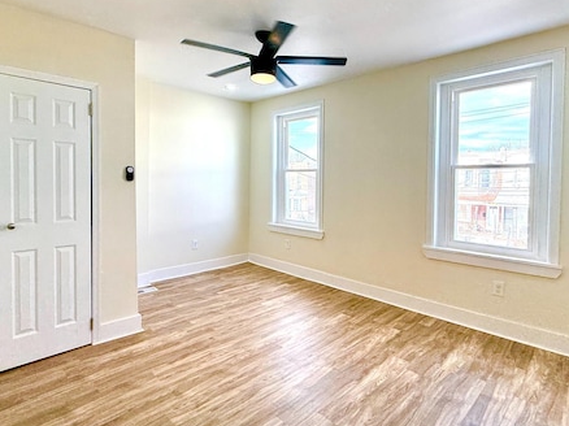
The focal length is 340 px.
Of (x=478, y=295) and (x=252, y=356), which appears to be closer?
(x=252, y=356)

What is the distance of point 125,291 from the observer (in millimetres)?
2892

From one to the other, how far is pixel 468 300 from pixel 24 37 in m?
4.15

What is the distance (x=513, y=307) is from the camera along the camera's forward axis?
2.91 meters

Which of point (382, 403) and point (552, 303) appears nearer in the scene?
point (382, 403)

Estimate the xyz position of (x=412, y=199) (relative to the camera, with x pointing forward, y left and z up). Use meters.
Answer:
(3.46, -1.31, 0.15)

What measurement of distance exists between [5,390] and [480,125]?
4.10 m

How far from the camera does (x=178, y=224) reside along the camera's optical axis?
4.50 meters

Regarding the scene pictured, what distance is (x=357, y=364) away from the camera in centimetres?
252

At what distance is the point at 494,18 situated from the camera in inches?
93.3

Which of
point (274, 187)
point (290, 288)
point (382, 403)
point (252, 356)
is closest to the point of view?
point (382, 403)

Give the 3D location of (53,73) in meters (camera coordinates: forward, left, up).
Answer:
(2.39, 1.70, 1.03)

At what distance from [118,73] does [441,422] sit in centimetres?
330

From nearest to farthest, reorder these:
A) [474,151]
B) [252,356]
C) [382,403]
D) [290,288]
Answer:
[382,403] → [252,356] → [474,151] → [290,288]

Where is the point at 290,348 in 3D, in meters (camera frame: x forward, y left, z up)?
(2.72, -0.04, -1.05)

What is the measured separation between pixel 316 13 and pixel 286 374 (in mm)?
2522

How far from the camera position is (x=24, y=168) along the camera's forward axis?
2.32 m

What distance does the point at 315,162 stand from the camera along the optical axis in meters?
4.53

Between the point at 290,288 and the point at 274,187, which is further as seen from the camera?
the point at 274,187

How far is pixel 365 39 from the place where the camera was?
2.74 m

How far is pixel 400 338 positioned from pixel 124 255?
2.44 metres

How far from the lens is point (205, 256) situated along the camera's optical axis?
15.9 ft

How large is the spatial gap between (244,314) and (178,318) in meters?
0.62
